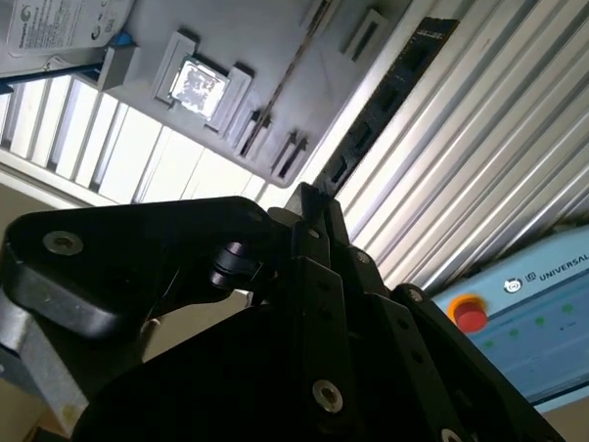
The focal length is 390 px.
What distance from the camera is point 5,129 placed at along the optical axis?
0.338 metres

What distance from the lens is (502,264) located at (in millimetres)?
359

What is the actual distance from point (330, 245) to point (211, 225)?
4.2 cm

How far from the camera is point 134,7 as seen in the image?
282mm

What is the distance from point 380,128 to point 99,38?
21.9 cm

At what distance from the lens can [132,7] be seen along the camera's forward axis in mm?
282

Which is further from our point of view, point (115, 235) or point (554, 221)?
point (554, 221)

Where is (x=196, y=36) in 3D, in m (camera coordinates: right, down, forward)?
(-0.074, -0.139, 0.291)

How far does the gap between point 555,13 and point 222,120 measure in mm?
265

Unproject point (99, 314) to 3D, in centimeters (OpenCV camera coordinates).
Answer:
(-3.3, 1.6, 6.5)

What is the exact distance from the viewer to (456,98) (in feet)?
1.032

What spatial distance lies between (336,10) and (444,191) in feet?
0.597

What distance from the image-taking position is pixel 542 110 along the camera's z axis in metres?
0.317

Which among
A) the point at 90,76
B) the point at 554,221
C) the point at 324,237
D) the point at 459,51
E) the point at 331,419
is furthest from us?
the point at 554,221

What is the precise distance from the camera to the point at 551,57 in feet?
0.976

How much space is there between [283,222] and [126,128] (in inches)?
10.56

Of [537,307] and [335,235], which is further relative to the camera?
[537,307]

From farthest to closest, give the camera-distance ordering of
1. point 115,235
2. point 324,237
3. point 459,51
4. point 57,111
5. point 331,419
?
point 57,111
point 459,51
point 324,237
point 115,235
point 331,419

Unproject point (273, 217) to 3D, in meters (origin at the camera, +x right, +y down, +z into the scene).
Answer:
(-0.007, -0.001, 0.122)

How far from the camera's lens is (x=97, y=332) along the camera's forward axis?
0.219ft

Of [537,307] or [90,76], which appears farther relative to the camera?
[537,307]

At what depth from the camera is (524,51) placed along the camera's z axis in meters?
0.296

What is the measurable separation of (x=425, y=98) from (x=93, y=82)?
0.253 m
